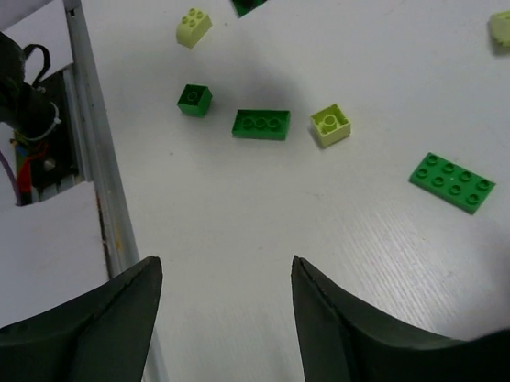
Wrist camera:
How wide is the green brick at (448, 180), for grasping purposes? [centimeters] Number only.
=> 3.4
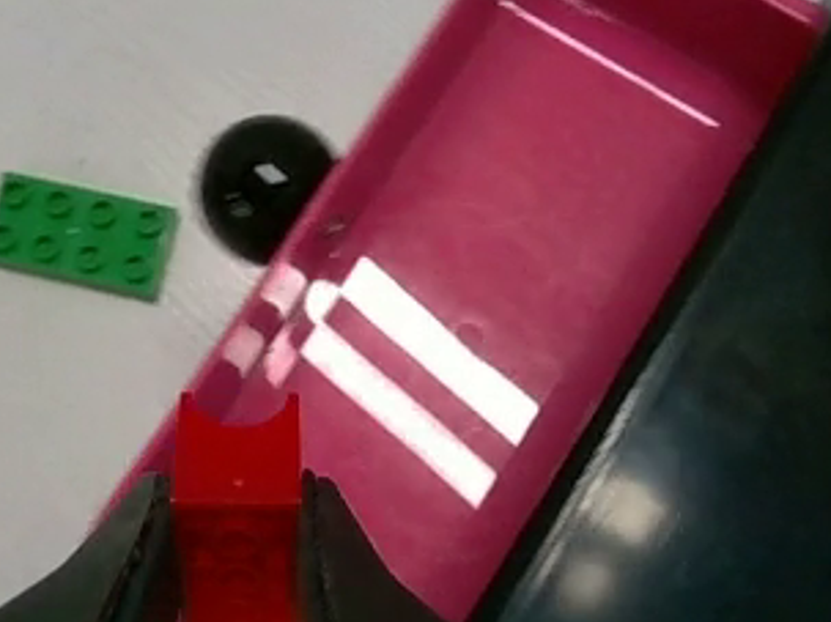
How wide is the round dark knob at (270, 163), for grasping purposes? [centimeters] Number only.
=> 2.3
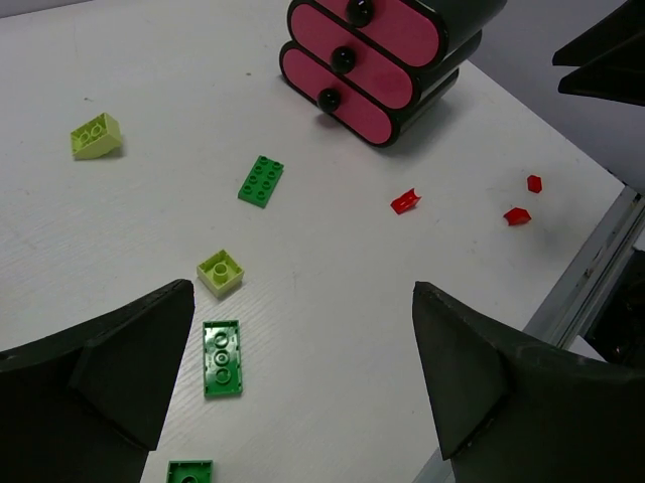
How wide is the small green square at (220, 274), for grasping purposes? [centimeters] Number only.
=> 3.5
